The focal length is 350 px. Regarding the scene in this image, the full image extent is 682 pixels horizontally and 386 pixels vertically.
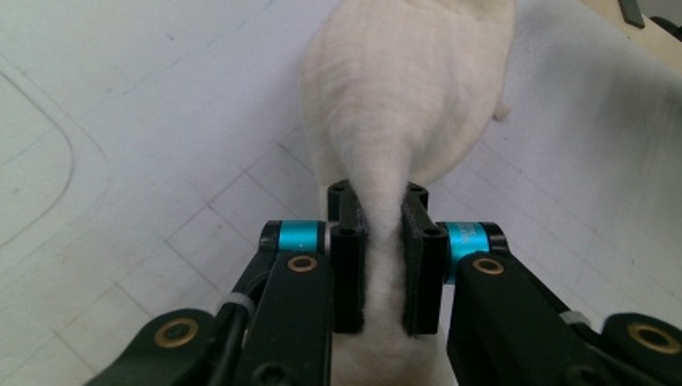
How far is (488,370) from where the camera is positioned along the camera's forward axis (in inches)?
2.54

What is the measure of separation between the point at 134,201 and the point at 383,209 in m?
0.09

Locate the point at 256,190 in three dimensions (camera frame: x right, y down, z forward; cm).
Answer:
(-3.3, 0.0, 13.9)

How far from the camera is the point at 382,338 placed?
0.270 feet

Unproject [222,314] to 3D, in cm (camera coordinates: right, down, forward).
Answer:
(-2.0, 2.1, 6.0)

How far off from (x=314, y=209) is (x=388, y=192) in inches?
2.21

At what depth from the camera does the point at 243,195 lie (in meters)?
0.14

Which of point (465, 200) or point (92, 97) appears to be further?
point (465, 200)

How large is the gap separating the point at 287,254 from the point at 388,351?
0.03m

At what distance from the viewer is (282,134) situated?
154 mm

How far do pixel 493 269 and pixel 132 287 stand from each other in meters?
0.11

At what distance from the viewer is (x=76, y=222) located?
11.7 cm

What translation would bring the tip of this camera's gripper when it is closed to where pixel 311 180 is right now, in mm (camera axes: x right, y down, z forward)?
(-23, -11, 36)

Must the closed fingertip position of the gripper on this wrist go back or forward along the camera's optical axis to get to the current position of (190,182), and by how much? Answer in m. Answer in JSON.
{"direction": "forward", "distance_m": 0.021}

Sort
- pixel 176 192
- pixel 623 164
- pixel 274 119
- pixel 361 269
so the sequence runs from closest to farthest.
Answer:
pixel 361 269
pixel 176 192
pixel 274 119
pixel 623 164

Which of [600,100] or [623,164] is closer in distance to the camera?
[623,164]

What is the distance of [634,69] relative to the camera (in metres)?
0.26

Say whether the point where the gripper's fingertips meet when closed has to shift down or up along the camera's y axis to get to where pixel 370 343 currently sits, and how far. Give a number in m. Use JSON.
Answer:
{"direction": "down", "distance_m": 0.029}

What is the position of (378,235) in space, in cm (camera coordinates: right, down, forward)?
(1.0, 1.1, 9.0)

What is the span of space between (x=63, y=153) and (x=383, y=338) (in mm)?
129

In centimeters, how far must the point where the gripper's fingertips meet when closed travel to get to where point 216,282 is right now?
6.0

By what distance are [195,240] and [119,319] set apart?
3.3 centimetres

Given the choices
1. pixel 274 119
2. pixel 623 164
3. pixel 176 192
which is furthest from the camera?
pixel 623 164

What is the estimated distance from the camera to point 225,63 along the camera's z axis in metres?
0.16

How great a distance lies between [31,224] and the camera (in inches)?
4.47

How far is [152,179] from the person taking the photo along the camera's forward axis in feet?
0.43
